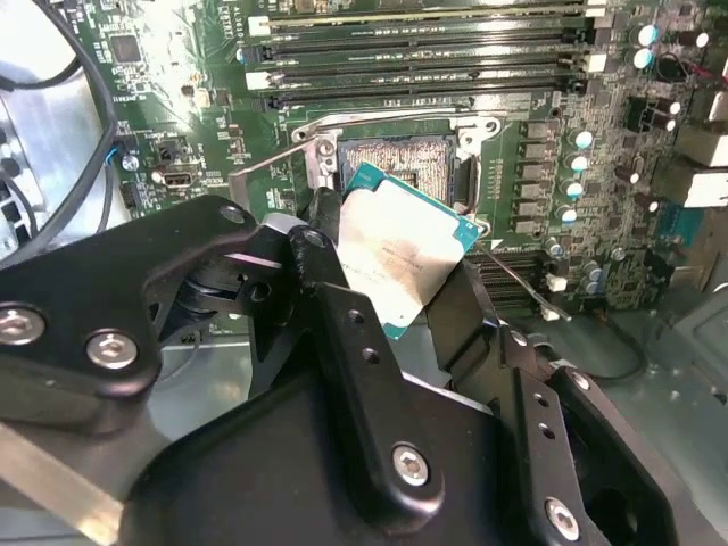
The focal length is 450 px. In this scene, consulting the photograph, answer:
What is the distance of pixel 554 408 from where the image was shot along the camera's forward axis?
94 mm

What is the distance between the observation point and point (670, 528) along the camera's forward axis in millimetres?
80

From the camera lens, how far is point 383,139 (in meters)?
0.224

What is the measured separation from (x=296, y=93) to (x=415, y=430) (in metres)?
0.184

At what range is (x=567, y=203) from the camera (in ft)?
0.807

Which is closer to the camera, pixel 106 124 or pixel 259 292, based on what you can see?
pixel 259 292

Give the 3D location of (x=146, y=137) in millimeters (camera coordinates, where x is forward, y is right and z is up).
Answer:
(222, -108, 67)

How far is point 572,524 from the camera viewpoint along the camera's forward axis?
67 mm

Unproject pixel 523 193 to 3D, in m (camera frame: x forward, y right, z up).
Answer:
(0.236, 0.085, 0.040)

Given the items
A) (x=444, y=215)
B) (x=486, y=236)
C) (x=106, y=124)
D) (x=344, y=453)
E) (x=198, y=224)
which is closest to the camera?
(x=344, y=453)

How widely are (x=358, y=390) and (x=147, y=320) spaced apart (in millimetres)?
34

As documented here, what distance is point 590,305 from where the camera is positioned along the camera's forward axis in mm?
282

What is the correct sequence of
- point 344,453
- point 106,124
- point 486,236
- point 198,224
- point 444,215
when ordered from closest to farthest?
point 344,453 < point 198,224 < point 444,215 < point 106,124 < point 486,236

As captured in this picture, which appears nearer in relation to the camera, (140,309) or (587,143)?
(140,309)

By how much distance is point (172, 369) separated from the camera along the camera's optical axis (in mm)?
262

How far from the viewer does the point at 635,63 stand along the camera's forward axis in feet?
0.673

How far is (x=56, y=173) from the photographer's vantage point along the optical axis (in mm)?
244

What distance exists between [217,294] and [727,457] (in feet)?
0.722

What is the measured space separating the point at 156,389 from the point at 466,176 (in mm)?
204

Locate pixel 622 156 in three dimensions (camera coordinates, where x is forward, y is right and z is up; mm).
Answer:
(234, 137, 60)

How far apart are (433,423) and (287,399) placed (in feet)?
0.092

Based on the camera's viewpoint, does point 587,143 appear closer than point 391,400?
No

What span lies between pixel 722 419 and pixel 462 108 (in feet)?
0.603
